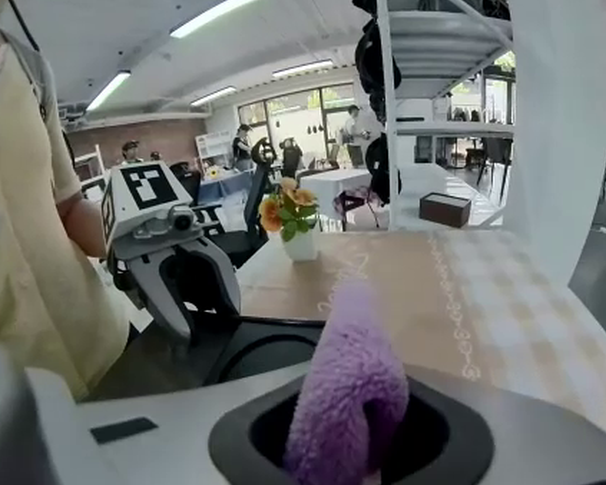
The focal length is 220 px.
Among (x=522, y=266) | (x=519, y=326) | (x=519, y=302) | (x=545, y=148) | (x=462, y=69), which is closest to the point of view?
(x=519, y=326)

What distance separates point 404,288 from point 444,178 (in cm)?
162.8

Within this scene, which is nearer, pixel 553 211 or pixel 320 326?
pixel 320 326

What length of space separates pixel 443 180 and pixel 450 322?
1585 millimetres

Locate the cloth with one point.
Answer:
(344, 398)

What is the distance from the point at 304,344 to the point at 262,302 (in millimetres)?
188

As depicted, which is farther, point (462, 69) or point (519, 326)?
point (462, 69)

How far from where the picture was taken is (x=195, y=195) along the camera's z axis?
231.9cm

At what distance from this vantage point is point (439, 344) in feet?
0.602

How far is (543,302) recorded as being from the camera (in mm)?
163

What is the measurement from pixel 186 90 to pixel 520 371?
5819 mm

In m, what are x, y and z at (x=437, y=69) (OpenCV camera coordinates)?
(0.783, -1.158, 1.017)

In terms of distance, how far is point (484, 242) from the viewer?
325 mm

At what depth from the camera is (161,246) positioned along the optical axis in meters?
0.224

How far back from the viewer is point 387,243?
405mm

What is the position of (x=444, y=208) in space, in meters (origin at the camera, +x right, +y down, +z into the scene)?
(0.589, -0.158, 0.779)

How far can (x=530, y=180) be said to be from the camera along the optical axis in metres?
0.423

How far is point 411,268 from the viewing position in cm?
31.6
